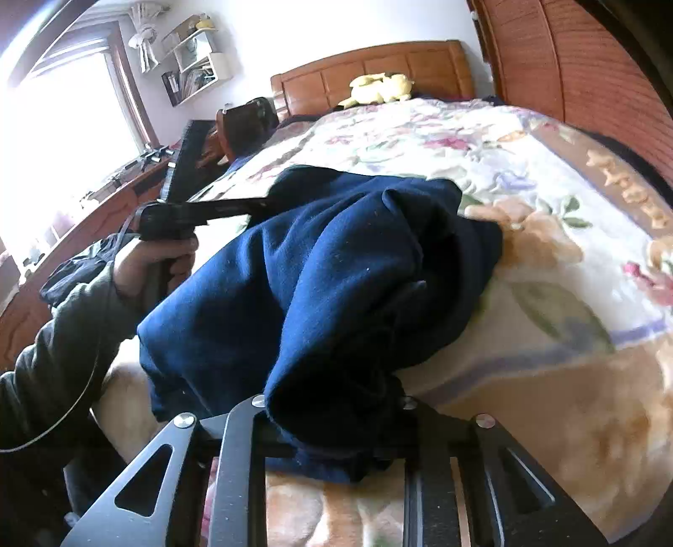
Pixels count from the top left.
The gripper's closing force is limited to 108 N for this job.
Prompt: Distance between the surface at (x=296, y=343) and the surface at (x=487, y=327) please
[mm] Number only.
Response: 134

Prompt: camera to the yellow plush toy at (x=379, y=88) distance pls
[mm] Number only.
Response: 1180

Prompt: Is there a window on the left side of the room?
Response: Yes, there is.

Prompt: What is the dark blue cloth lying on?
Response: It is lying on the bed, on top of the floral bedding.

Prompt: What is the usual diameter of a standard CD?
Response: 12 centimetres

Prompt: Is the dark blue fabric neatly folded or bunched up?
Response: The dark blue fabric is bunched up.

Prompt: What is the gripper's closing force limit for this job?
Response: 108 N

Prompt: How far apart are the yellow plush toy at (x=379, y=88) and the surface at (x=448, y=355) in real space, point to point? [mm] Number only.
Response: 1577

